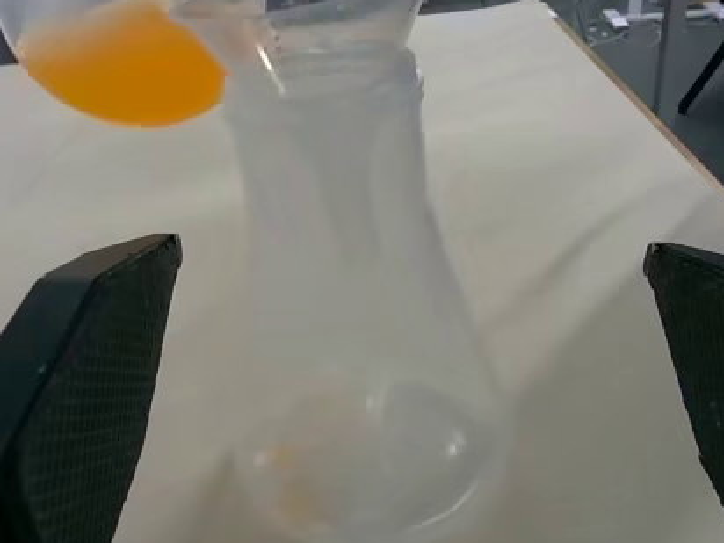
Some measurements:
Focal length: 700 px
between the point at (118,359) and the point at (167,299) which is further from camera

point at (167,299)

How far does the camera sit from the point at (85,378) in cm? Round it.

7

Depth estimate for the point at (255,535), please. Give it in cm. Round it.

21

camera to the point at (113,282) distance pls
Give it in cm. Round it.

8

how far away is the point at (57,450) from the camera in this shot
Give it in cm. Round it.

6

